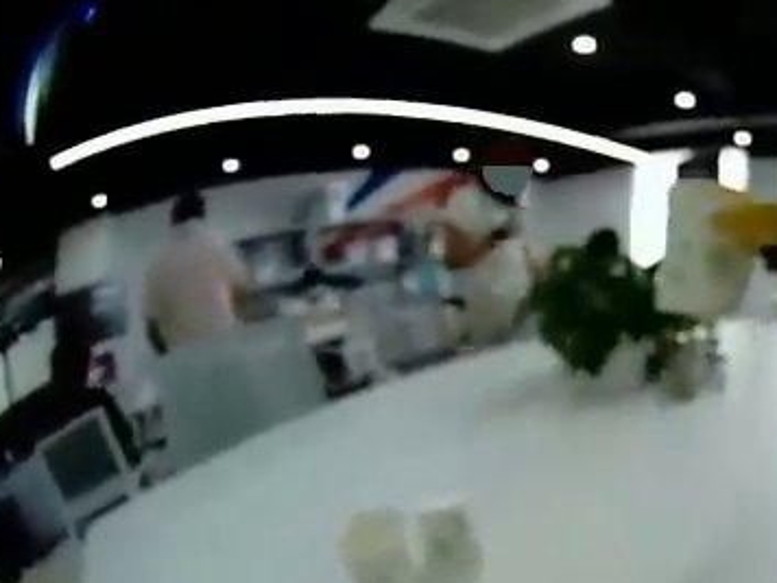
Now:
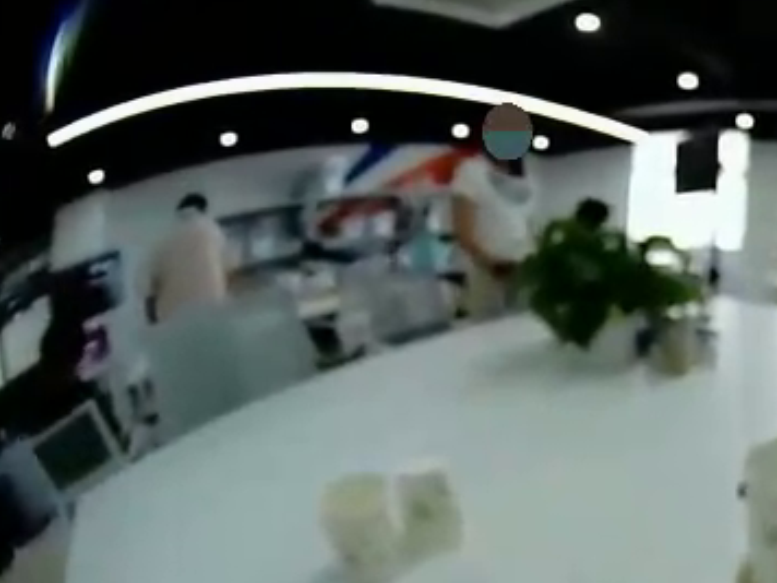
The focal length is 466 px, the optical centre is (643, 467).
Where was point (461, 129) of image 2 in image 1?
[462, 154]
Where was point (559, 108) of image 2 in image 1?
[559, 130]
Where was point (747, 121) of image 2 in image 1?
[745, 138]
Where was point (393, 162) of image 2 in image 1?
[395, 187]
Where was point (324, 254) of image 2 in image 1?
[327, 280]
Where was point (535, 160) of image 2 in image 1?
[536, 184]
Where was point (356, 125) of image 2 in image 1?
[358, 151]
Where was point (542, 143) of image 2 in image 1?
[543, 165]
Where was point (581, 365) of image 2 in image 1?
[592, 392]
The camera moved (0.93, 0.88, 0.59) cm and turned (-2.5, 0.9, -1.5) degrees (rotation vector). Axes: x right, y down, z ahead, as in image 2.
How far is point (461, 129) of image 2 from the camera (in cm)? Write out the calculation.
Match in image 1: (462, 154)
Lens distortion: too large to triangulate
Depth by eye: about 449.4 cm
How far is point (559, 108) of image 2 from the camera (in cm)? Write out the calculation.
Match in image 1: (559, 130)
Lens distortion: too large to triangulate
Depth by eye: about 380.8 cm
